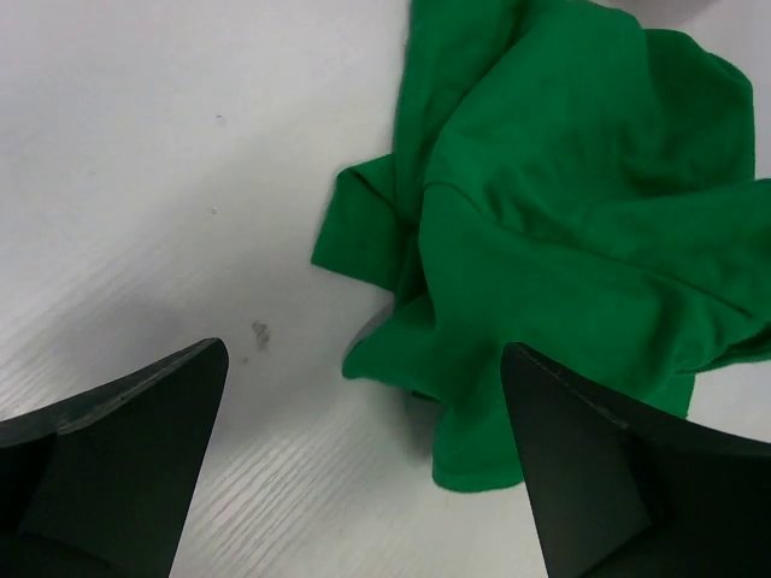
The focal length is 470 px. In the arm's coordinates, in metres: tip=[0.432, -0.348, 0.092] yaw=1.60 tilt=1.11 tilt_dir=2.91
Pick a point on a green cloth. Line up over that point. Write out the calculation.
Green cloth: at (504, 216)
Going straight down, the gripper lands at: (305, 356)
Offset right in the image ~ 0.065 m
Offset up in the image ~ 0.057 m
Image right, in the arm's axes = (cos(yaw), sin(yaw)) = (cos(1.60), sin(1.60)) = (-0.029, 1.000)
Image up, in the arm's axes = (-sin(yaw), cos(yaw)) = (-1.000, -0.029)
Move = offset right * image right + offset up * image up = 0.065 * (-0.029, 1.000) + 0.057 * (-1.000, -0.029) = (-0.059, 0.063) m
Goal = tip + move = (0.432, -0.348) + (-0.059, 0.063) = (0.373, -0.285) m
Distance to move = sqrt((-0.059)**2 + 0.063**2) = 0.086 m
Lined up before moving (within 0.02 m)? 0.086 >= 0.02, so no
